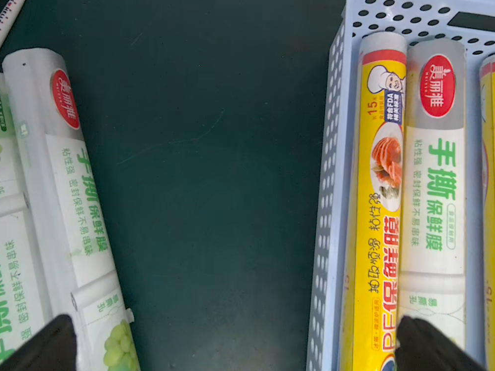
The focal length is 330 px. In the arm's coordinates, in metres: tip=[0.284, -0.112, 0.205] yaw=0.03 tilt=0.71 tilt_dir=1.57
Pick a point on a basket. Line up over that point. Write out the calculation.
Basket: pixel (376, 5)
Going straight down, the gripper lands at: (237, 274)
Gap right in the picture ≈ 0.110 m
Gap up in the picture ≈ 0.197 m
Picture right, in the arm's axes = (cos(yaw), sin(yaw)) = (cos(0.03), sin(0.03)) = (1.000, 0.030)
Picture up, in the arm's axes = (-sin(yaw), cos(yaw)) = (-0.030, 1.000)
Move = gap right × picture right + gap up × picture up = 0.110 × (1.000, 0.030) + 0.197 × (-0.030, 1.000) = (0.104, 0.200) m
Target = tip + move = (0.284, -0.112) + (0.104, 0.200) = (0.388, 0.088) m
Length of the move = √(0.104² + 0.200²) = 0.225 m
Lined up to begin with (within 0.02 m)? 0.225 ≥ 0.02, so no
